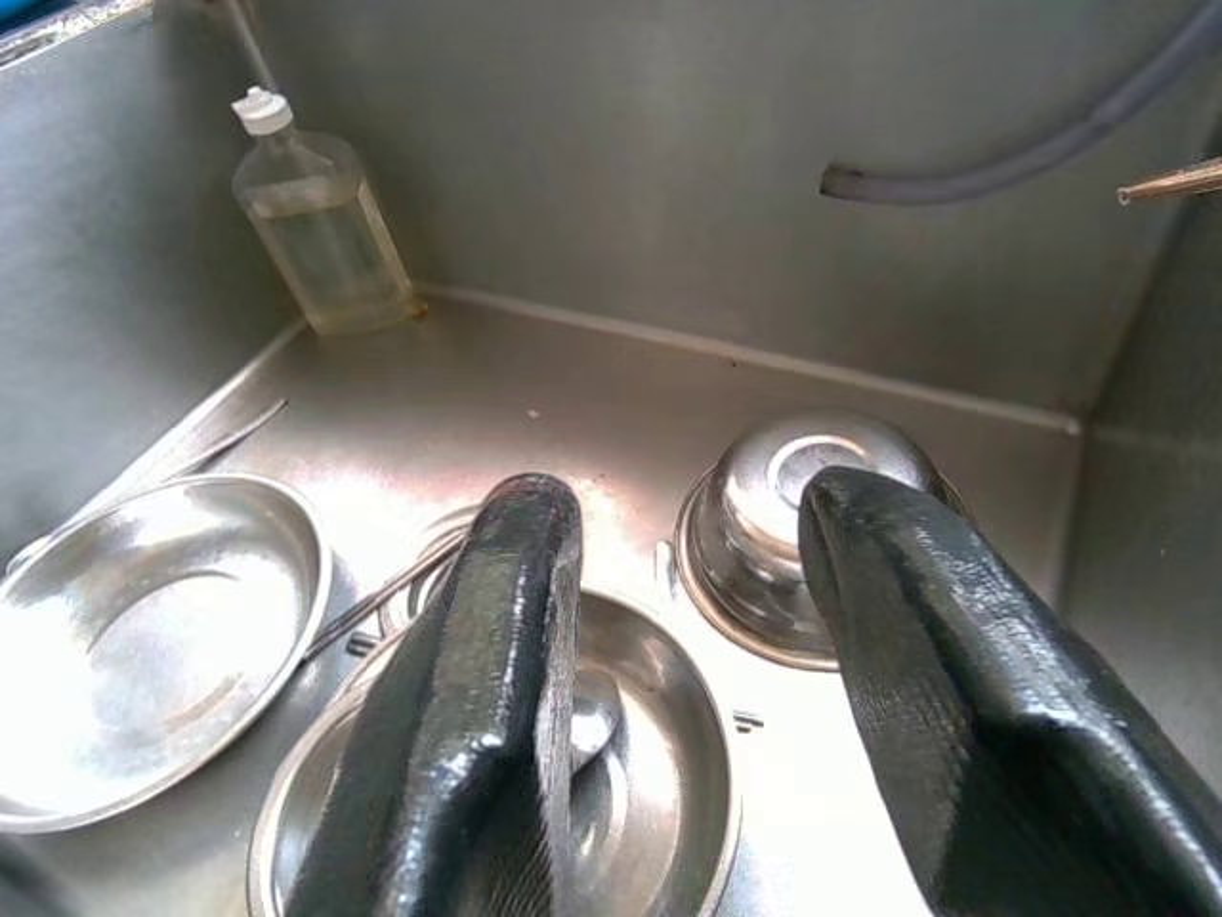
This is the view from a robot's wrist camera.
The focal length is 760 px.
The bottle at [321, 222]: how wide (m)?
about 0.079 meters
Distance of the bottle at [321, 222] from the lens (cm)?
about 50.4 centimeters
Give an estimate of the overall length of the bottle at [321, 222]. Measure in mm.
about 171 millimeters
